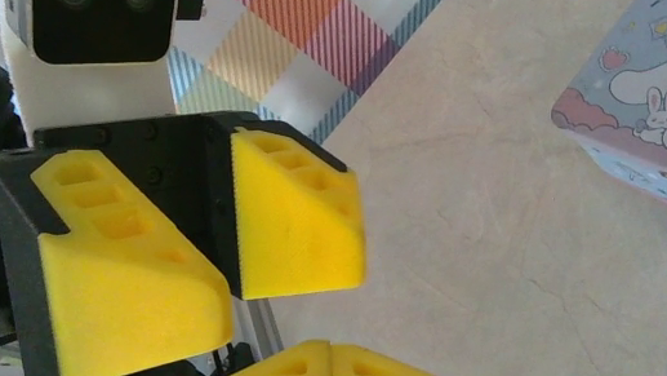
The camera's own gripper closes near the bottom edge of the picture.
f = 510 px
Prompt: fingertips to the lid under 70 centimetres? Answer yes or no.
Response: Yes

